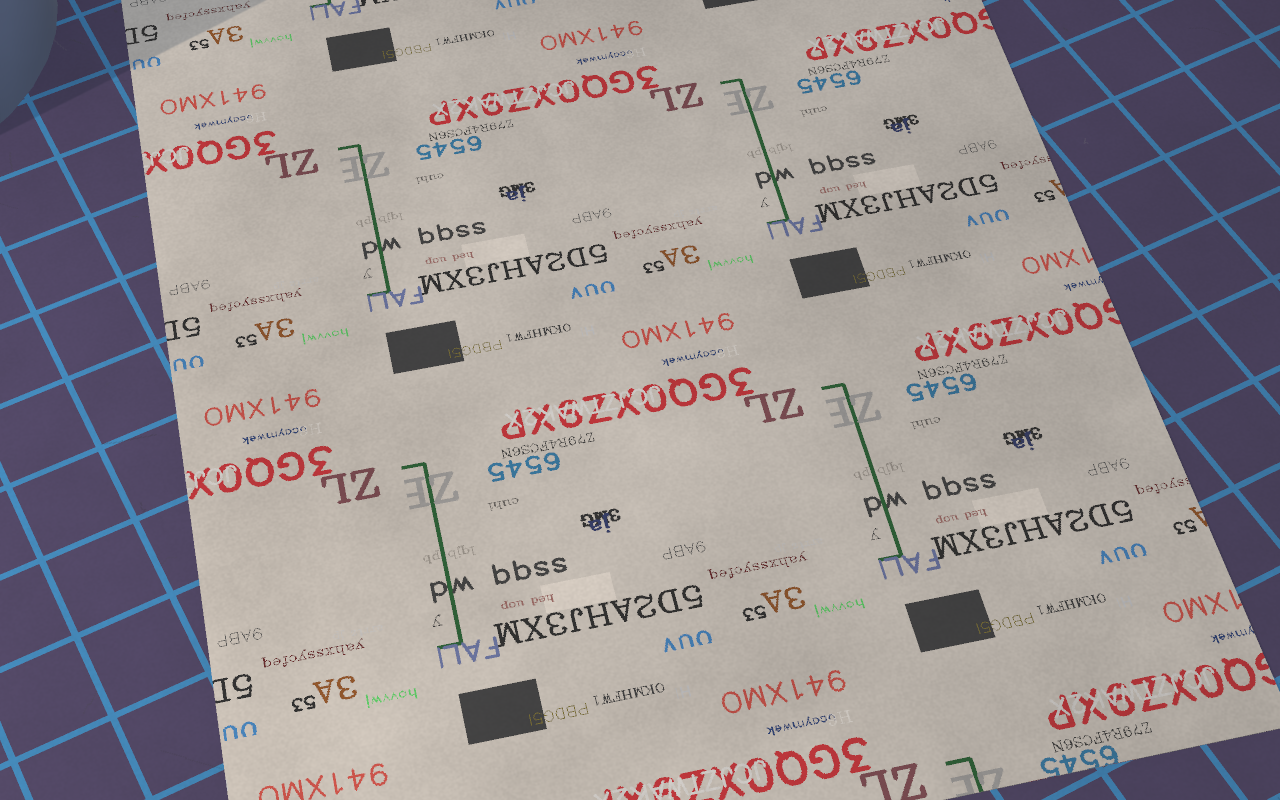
| 3D distance between the surface at 246,591 and the surface at 937,7 | 9.0 in |
| the surface at 711,698 range from camera | 18.7 in |
| depth of the surface at 913,98 | 22.4 in |
| nearer of the surface at 246,591 and the surface at 1206,8 | The surface at 246,591 |
| camera depth of the surface at 169,289 | 21.1 in |
| the surface at 711,698 / the surface at 1206,8 distance | 9.1 in |
| the surface at 253,131 observed depth | 22.2 in |
| camera range to the surface at 937,7 | 23.1 in |
